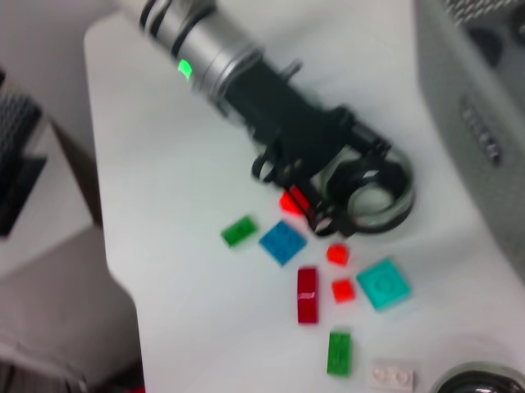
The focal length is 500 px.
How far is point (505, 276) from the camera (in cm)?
38.8
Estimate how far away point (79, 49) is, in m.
0.769
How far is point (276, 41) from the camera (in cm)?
59.3
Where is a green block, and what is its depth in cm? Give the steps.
Location: (340, 347)
Edge pixels: (338, 375), (341, 333)
Apparent size = √((341 - 338)² + (375 - 333)²) = 42 px
Real size ≈ 3.1 cm
Distance = focal length · real size / apparent size = 500 · 3.1 / 42 = 36.9 cm
